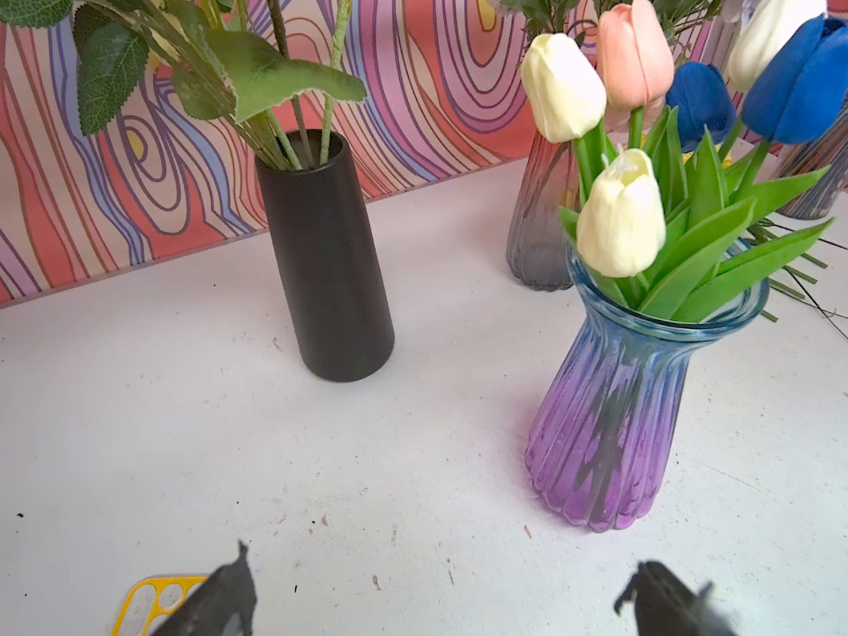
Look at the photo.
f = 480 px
Is the purple vase at <597, 452> left or right of the gripper, and by how much, in mm? A rough figure will do. Answer: right: 106 mm
Check whether the pink tulip at <630, 43> sits less than 120 mm away from the jaw tips. Return a boolean. Answer: false
From the fingertips, how far forward (along the gripper axis) is the purple vase at <597, 452>, in mm? A rough figure will do. Answer: roughly 183 mm
